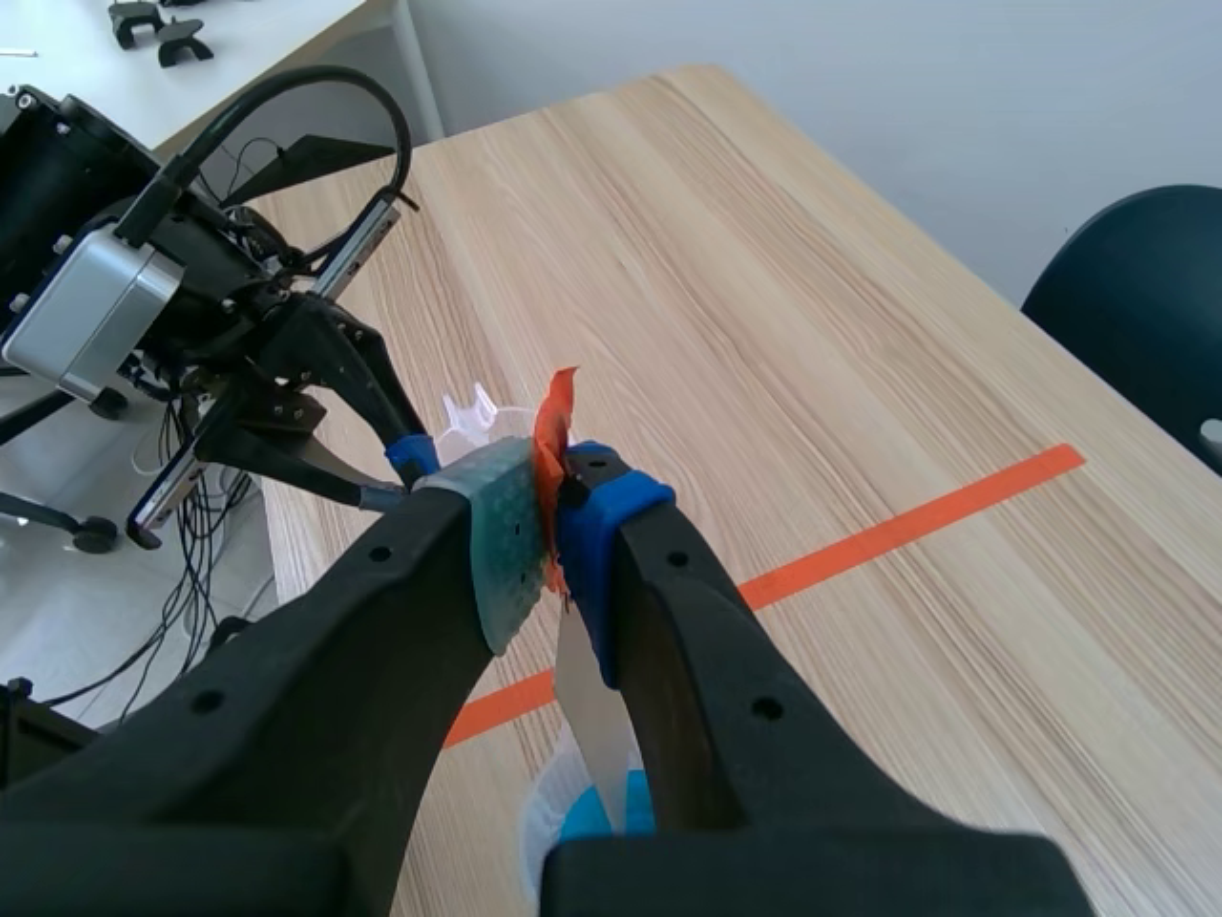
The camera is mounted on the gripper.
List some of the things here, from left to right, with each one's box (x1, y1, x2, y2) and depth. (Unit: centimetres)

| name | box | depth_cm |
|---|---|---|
| white table | [0, 0, 439, 155] | 117.6 |
| black plastic part | [73, 516, 118, 554] | 147.9 |
| black plastic part | [90, 388, 130, 422] | 172.6 |
| black plastic part | [158, 19, 214, 69] | 106.7 |
| black plastic part | [1023, 185, 1222, 472] | 58.4 |

